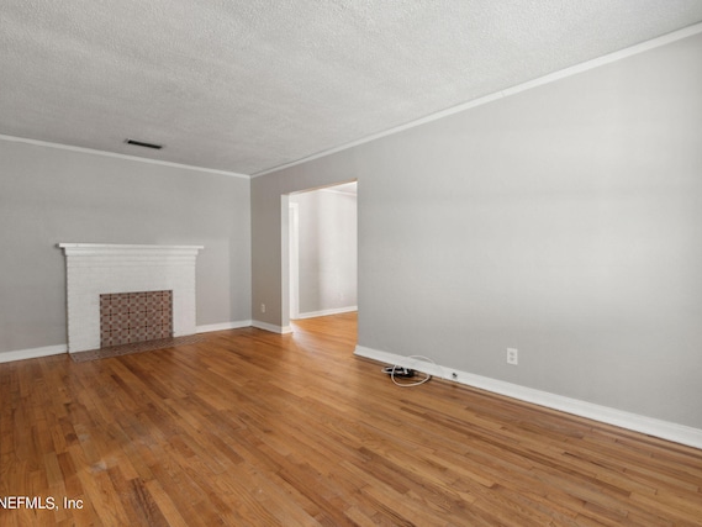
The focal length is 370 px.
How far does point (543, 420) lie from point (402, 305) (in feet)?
5.27

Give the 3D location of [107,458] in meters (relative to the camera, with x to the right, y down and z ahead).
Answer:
(-1.38, 1.11, 2.09)

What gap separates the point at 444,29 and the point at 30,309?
16.6 ft

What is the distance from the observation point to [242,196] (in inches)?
238

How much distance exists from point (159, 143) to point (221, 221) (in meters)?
1.63

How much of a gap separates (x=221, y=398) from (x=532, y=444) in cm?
227

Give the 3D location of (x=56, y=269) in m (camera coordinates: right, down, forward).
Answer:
(-3.53, 0.07, 4.37)

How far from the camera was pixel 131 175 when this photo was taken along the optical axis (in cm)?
492

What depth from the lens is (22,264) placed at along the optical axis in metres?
4.15

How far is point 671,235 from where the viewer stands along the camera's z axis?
7.75ft

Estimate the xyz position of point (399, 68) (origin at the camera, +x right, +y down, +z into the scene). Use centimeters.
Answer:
(34, -140, 269)

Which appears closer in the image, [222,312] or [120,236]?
[120,236]

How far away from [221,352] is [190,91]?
113 inches

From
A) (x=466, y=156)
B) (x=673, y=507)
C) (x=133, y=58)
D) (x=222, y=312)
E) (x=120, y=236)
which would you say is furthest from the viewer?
(x=222, y=312)

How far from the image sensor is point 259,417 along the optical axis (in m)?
2.64

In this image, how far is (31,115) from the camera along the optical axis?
343cm

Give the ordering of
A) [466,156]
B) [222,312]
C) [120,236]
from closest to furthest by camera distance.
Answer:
[466,156], [120,236], [222,312]

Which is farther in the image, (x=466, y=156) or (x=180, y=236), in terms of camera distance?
(x=180, y=236)

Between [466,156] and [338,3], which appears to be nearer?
[338,3]

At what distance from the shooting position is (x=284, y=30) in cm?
221

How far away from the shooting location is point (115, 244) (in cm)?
473

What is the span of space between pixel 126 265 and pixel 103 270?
0.90 feet

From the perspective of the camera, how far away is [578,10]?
6.83 ft
